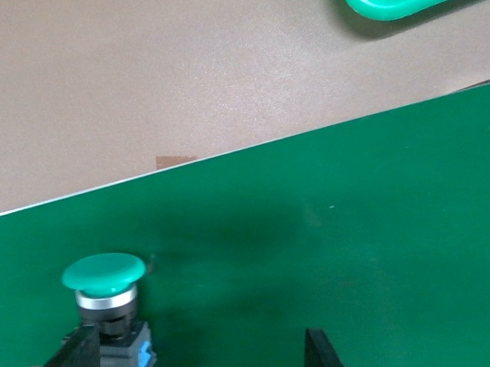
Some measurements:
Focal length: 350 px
How long is the green-capped button @ (102, 275) in reality, in cm?
About 3.9 cm
From this vantage point, how far off is the green tray @ (376, 4), in cm?
About 20.4 cm
How far off is the green-capped button @ (102, 275) from whoever took this picture, in cm?
About 16.8 cm
